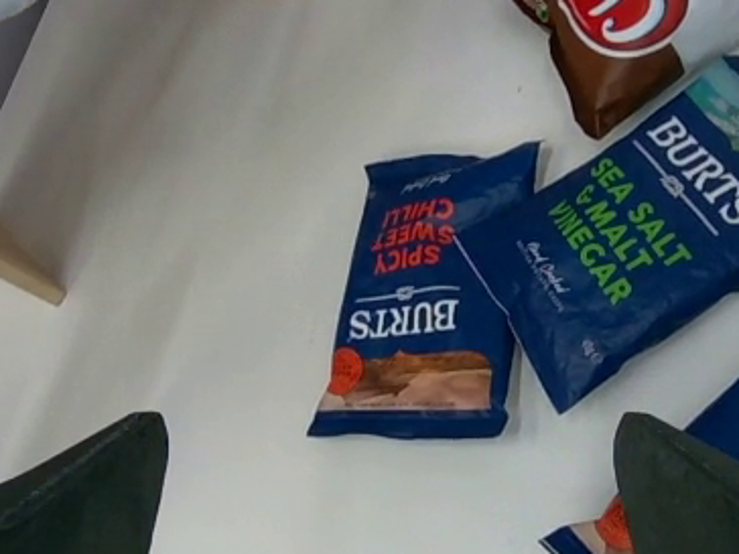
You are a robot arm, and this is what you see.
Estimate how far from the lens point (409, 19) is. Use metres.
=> about 0.640 m
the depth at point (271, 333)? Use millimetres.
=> about 566 mm
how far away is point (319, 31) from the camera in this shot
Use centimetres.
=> about 69.4 cm
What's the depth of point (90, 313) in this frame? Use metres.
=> about 0.684 m
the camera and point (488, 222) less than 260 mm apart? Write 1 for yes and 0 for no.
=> 0
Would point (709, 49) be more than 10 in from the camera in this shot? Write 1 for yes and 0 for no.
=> 1
